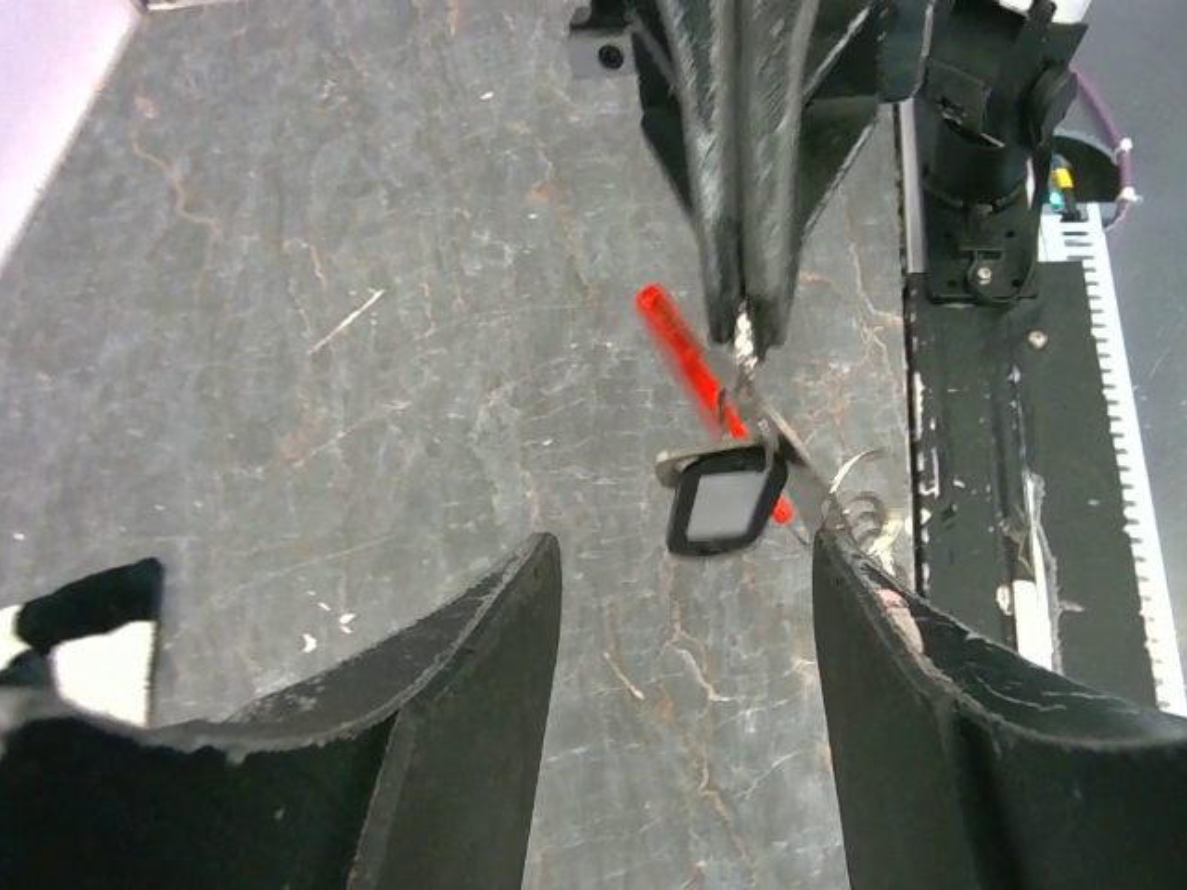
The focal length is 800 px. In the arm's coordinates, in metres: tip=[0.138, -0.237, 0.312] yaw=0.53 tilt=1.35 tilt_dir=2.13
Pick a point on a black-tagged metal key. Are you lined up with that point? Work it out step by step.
Black-tagged metal key: pixel (720, 505)
Spot straight below the gripper: (773, 741)
Offset right in the picture ≈ 0.008 m, after correcting for the viewing angle (in raw pixels, the point is left of the landing spot)
Offset up in the picture ≈ 0.006 m
Picture right, in the arm's axes = (cos(yaw), sin(yaw)) = (cos(0.53), sin(0.53)) = (0.863, 0.506)
Picture up, in the arm's axes = (-sin(yaw), cos(yaw)) = (-0.506, 0.863)
Move = offset right × picture right + offset up × picture up = 0.008 × (0.863, 0.506) + 0.006 × (-0.506, 0.863) = (0.004, 0.009) m
Goal = tip + move = (0.138, -0.237) + (0.004, 0.009) = (0.142, -0.228) m
Distance to move = √(0.004² + 0.009²) = 0.010 m
Lined up (within 0.02 m)? 0.010 < 0.02, so yes
